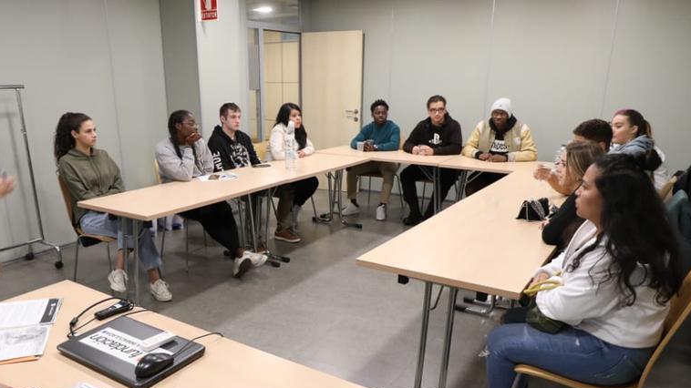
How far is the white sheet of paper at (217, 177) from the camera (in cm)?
418.8
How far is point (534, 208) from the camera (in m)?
2.963
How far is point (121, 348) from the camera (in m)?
1.507
